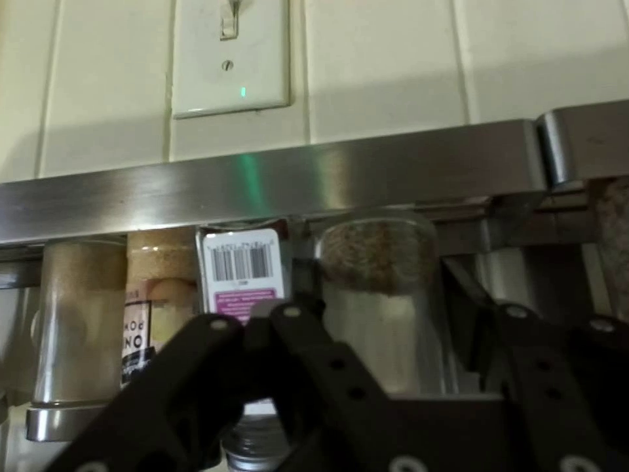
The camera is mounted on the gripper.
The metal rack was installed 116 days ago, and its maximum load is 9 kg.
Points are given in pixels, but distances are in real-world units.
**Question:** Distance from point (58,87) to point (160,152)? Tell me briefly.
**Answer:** Around 3.5 in, point to point.

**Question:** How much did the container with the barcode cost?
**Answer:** The photo doesn't show its price, so I can't tell.

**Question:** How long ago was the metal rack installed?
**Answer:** 116 days ago

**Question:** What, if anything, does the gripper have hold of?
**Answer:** Unclear if gripped, but a clear jar is between its fingers

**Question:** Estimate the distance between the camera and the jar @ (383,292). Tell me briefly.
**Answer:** 6.3 in or so.

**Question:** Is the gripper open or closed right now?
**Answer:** It looks open

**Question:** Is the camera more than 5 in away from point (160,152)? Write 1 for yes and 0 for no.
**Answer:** 1

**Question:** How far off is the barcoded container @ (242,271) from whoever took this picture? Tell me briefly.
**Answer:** About 7.1 in.

